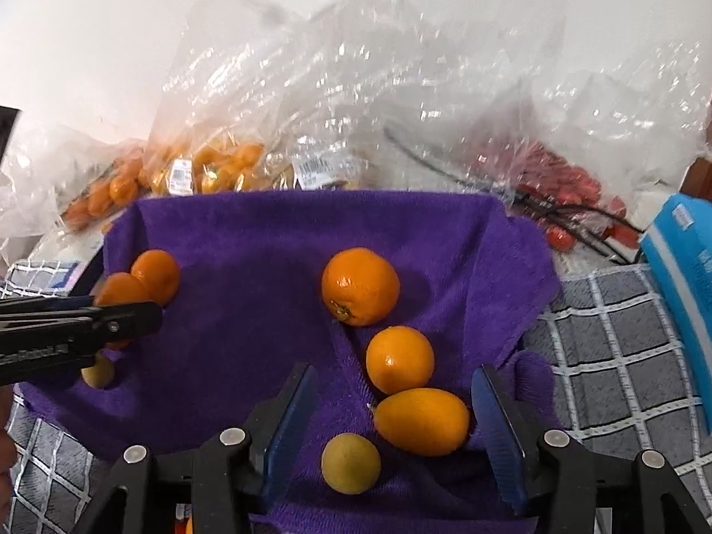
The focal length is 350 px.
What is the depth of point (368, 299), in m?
0.18
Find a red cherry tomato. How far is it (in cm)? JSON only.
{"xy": [560, 239], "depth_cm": 23.5}
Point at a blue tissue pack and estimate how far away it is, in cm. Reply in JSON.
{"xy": [678, 252], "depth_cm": 17.2}
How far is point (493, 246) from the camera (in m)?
0.21
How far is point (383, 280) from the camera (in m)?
0.18
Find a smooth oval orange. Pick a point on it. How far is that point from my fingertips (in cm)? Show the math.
Where the fingertips would meet: at (396, 378), depth ≈ 12.9 cm
Smooth oval orange: at (361, 287), depth ≈ 17.6 cm
Forward = object depth - fingertip depth = 17.6 - 12.9 = 4.7 cm
Right of the fingertips ≈ -1.8 cm
Down from the fingertips ≈ -3.4 cm
Total distance = sqrt(forward^2 + right^2 + down^2) = sqrt(4.7^2 + (-1.8)^2 + (-3.4)^2) = 6.1 cm
